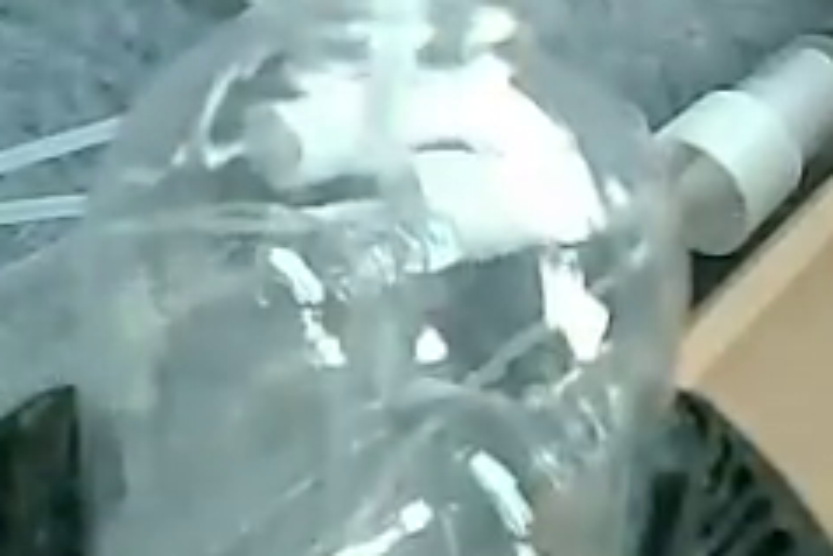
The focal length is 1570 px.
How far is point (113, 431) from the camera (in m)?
0.122
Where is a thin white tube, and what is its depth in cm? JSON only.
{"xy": [22, 211], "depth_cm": 23.4}
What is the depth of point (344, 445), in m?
0.119
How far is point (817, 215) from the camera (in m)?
0.223
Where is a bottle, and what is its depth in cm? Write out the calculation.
Position in the image: (379, 351)
Edge pixels: (80, 373), (668, 382)
Span in pixels = √((668 − 80)² + (382 − 373)²) = 588 px
Physical span ≈ 4.6 cm
Depth = focal length × physical span / span in pixels = 1570 × 4.6 / 588 = 12.3 cm
